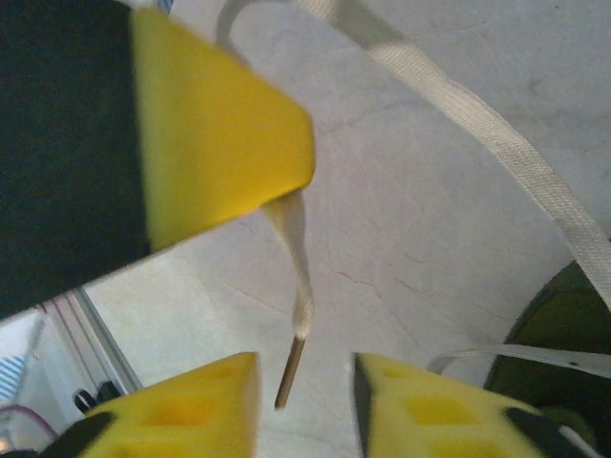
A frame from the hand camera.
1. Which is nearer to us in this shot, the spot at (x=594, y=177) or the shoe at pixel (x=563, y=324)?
The shoe at pixel (x=563, y=324) is nearer.
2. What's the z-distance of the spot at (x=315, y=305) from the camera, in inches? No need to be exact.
Estimated at 10 in.
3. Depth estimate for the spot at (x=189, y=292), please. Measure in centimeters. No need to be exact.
35 cm from the camera.
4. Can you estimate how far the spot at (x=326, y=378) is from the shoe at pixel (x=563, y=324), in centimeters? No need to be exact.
Close to 15 cm.
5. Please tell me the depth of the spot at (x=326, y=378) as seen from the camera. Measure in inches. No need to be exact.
That's 10 in.
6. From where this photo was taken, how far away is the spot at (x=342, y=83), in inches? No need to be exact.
Around 11 in.
